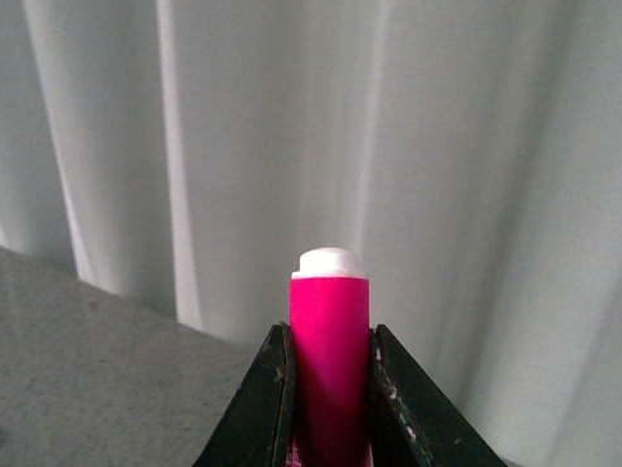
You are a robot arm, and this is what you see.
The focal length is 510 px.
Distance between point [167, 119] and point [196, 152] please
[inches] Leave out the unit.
1.3
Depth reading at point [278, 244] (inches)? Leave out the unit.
18.4
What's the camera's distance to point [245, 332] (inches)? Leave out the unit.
20.4
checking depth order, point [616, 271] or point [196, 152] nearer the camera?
point [616, 271]
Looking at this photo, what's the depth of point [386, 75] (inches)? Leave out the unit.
11.7
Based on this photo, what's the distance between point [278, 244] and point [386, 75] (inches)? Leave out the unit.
8.4
